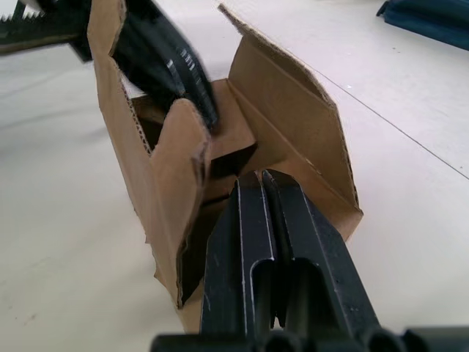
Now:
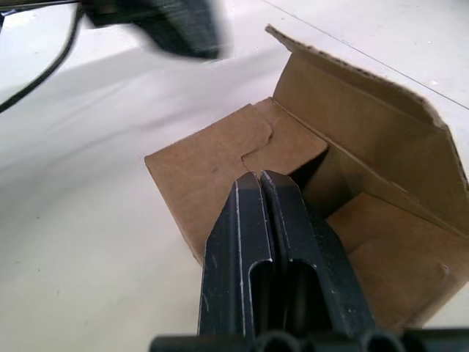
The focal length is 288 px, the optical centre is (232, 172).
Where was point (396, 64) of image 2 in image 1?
[326, 64]
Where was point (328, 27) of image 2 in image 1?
[271, 23]
